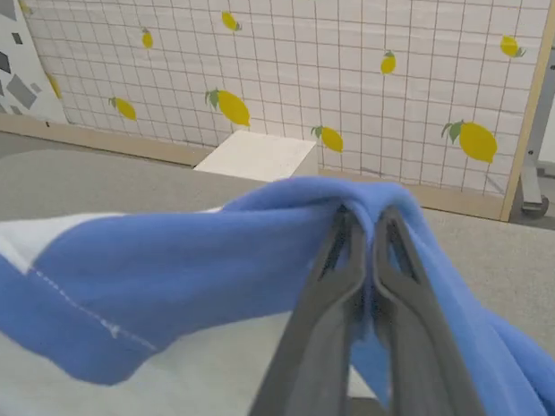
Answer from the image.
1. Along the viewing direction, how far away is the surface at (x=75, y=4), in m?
1.122
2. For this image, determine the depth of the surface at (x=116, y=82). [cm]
122.0
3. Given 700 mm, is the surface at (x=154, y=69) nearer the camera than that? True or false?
false
